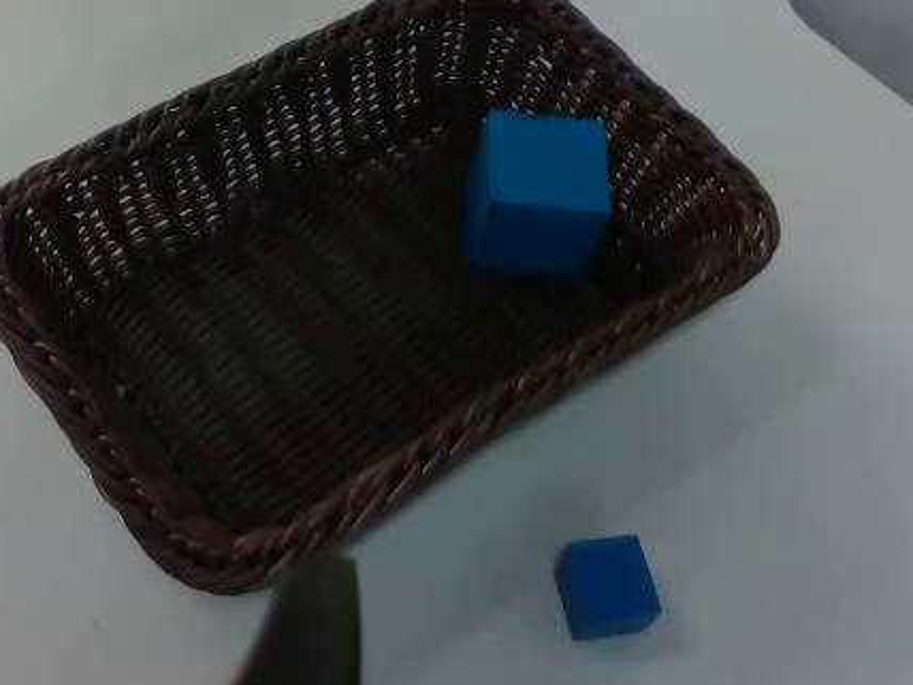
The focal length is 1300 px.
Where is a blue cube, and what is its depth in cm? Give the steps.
Position in the image: (538, 218)
Endpoints: (533, 274), (548, 117)
Span in the image = √((548 − 533)² + (274 − 117)²) = 158 px
Physical span ≈ 6.8 cm
Distance from the camera = focal length × physical span ÷ span in the image = 1300 × 6.8 ÷ 158 = 55.9 cm
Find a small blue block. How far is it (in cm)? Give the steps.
Position in the image: (604, 581)
Endpoints: (593, 541), (620, 635)
Span in the image = √((620 − 593)² + (635 − 541)²) = 98 px
Physical span ≈ 3.6 cm
Distance from the camera = focal length × physical span ÷ span in the image = 1300 × 3.6 ÷ 98 = 47.8 cm
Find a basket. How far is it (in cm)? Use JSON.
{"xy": [229, 289], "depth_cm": 56.2}
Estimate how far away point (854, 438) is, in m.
0.556
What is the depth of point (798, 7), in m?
0.729
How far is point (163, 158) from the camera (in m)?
0.539
